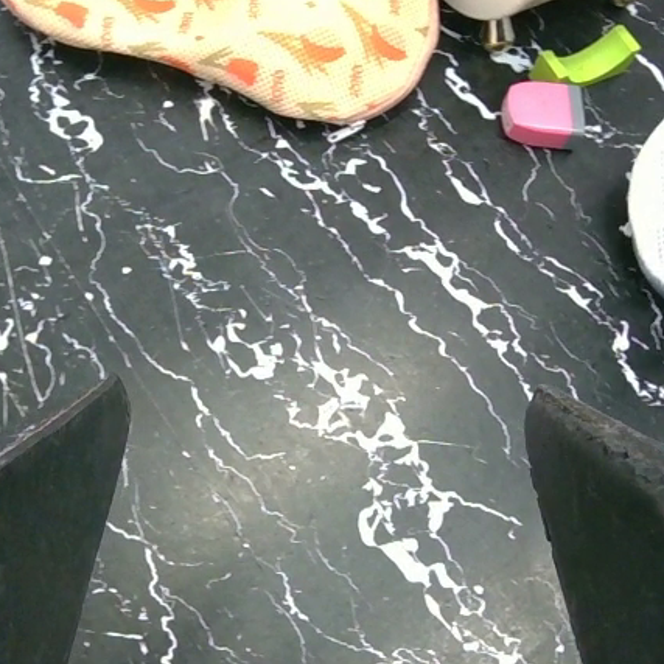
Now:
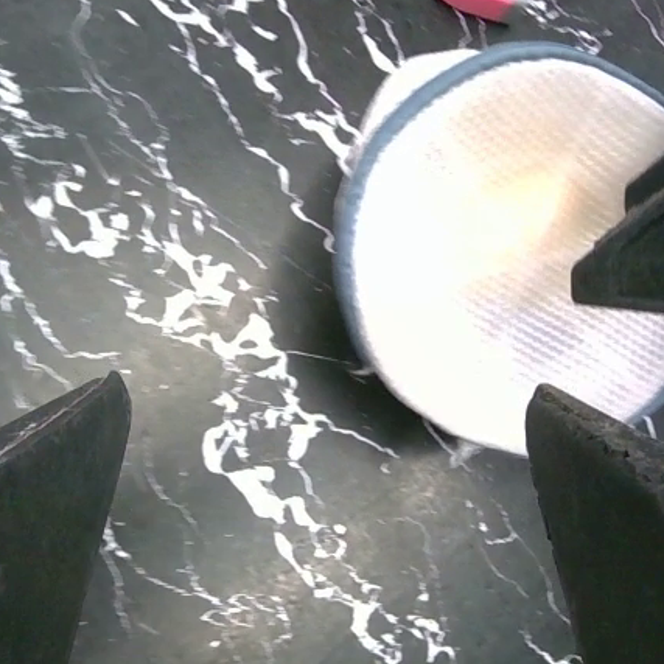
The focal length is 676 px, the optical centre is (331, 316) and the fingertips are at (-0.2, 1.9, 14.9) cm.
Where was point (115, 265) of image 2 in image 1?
[276, 383]
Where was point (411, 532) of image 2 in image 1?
[541, 590]
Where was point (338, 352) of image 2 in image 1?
[460, 438]
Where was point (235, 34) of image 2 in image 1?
[349, 192]
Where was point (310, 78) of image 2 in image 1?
[411, 218]
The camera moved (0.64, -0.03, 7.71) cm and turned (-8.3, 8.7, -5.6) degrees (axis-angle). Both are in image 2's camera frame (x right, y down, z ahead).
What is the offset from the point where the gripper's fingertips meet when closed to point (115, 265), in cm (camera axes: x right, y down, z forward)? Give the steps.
Same point in image 1: (276, 383)
Lens distortion: small
Without the rotation = (276, 383) rotated by (8.3, -8.7, 5.6) degrees = (169, 274)
Parallax in x = 169 − 115 = 54 px
Pixels from centre = 169 − 331 = -162 px
Depth = (focal length × move right − pixels from centre × move ahead) / parallax = (676 × 0.64 − (-162) × 7.71) / 54 = (432.64 − (-1249.02)) / 54 = 1681.66 / 54 = 31.1 cm
Right of the camera = (x − centre x) × depth / focal length = (115 − 331) × 31.1 / 676 = -9.9 cm
Down from the camera = (y − centre y) × depth / focal length = (265 − 316) × 31.1 / 676 = -2.3 cm
Offset = (right, down, depth) − fingertips = (-9.9, -2.3, 31.1) − (-0.2, 1.9, 14.9) = (-9.7, -4.2, 16.2) cm
If I closed now, would that point be between the fingertips? no
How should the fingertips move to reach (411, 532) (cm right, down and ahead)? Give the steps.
Same point in image 1: (541, 590)
Lens distortion: small
Without the rotation = (541, 590) rotated by (8.3, -8.7, 5.6) degrees = (405, 488)
Parallax in y = 488 − 532 = -44 px
Pixels from centre = 488 − 316 = 172 px
Depth = (focal length × move down − pixels from centre × move ahead) / parallax = (676 × (-0.03) − 172 × 7.71) / (-44) = (-20.28 − 1326.12) / (-44) = -1346.4 / (-44) = 30.6 cm
Right of the camera = (x − centre x) × depth / focal length = (411 − 331) × 30.6 / 676 = 3.6 cm
Down from the camera = (y − centre y) × depth / focal length = (532 − 316) × 30.6 / 676 = 9.8 cm
Offset = (right, down, depth) − fingertips = (3.6, 9.8, 30.6) − (-0.2, 1.9, 14.9) = (3.8, 7.9, 15.7) cm
If I closed now, would that point be between the fingertips? no
